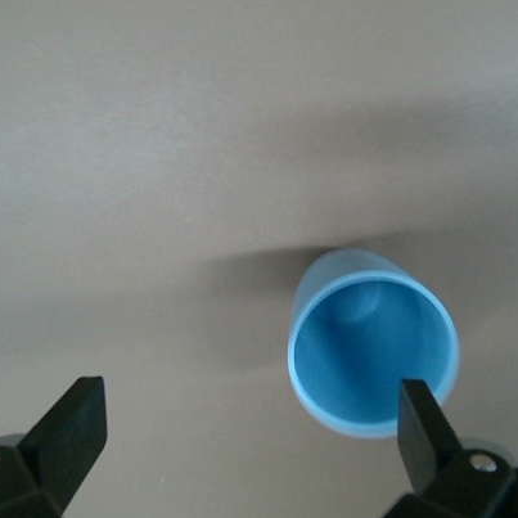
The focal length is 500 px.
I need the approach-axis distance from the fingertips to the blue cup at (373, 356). 12 cm
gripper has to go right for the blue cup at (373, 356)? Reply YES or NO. YES
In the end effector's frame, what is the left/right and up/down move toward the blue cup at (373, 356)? right 6 cm; down 3 cm
